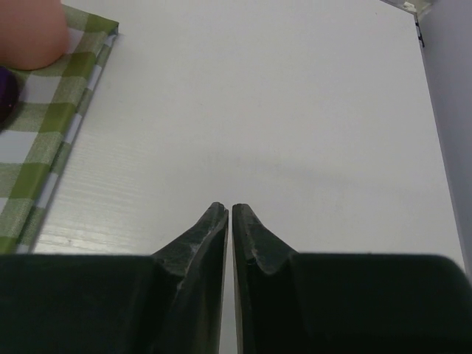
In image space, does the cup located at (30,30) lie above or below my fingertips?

Above

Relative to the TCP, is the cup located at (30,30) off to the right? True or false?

False

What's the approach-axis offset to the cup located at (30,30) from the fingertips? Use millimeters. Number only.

106

